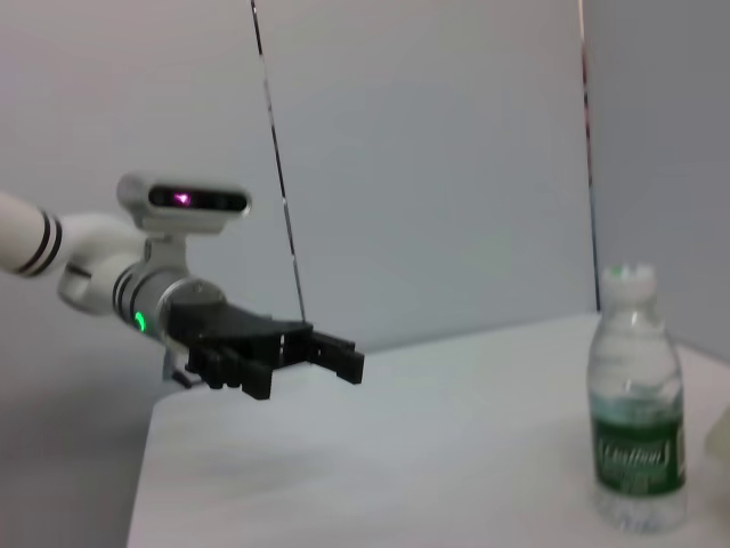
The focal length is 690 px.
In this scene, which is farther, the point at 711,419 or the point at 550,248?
the point at 550,248

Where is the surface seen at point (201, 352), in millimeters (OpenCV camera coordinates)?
(-112, 50, 452)

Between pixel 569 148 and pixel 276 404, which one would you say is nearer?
pixel 276 404

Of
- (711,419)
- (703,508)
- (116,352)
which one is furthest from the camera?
(116,352)

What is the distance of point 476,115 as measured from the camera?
86.6cm

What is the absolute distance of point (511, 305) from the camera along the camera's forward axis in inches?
36.78

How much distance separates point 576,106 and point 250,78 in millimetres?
412

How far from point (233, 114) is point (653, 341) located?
0.55 metres

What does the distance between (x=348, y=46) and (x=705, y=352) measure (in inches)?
20.81

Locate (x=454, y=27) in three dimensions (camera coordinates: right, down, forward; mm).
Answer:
(99, -298, 835)

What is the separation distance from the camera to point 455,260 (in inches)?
35.59

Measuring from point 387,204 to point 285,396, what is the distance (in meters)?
0.27

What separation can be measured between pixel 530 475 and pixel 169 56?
0.58 m

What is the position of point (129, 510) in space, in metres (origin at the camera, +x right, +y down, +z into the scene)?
(-0.303, 0.293, 0.869)

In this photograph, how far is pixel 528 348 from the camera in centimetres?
84.9

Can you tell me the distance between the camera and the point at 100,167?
78.7 centimetres

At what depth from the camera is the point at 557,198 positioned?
91.2 cm

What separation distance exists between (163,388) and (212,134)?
31.6 cm

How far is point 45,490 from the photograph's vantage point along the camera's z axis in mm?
848

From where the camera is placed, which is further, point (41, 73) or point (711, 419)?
point (41, 73)

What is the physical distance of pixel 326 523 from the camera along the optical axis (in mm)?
527

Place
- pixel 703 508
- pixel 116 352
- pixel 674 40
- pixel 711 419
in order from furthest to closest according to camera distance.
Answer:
pixel 116 352 → pixel 674 40 → pixel 711 419 → pixel 703 508

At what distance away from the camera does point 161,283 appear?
51.6 cm
